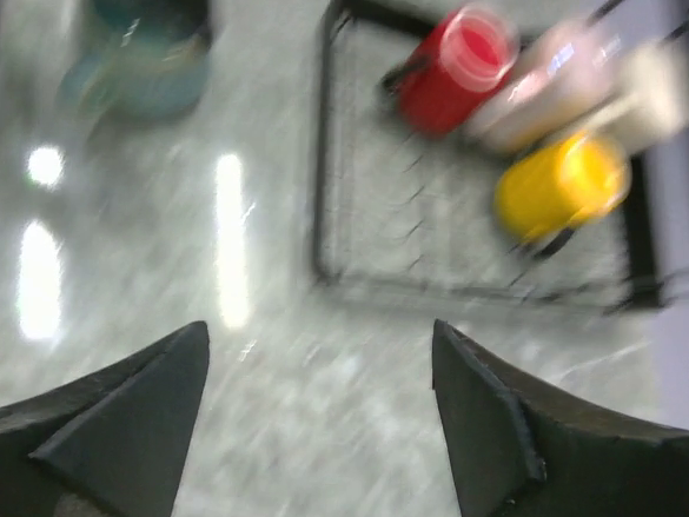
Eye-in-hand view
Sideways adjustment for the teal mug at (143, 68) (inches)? left 5.5 in
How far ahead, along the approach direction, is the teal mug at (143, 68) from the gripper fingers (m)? 0.256 m
